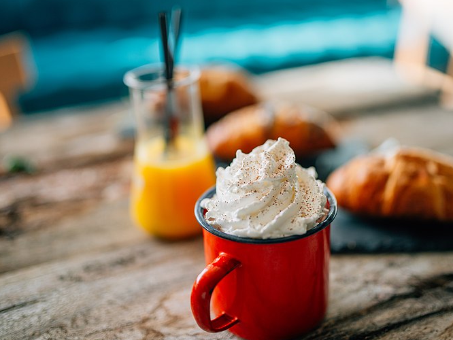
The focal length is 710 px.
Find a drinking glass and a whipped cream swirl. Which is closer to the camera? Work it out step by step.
Drinking glass: at (167, 150), depth ≈ 54.5 cm
Whipped cream swirl: at (266, 194), depth ≈ 42.9 cm
Comparison: 42.9 < 54.5
Closer: whipped cream swirl
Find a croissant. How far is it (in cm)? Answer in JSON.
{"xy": [413, 187], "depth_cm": 53.9}
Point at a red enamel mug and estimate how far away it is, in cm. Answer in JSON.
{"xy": [262, 281], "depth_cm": 42.9}
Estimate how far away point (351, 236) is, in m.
0.539
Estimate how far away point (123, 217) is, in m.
0.583
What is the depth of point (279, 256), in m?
0.424
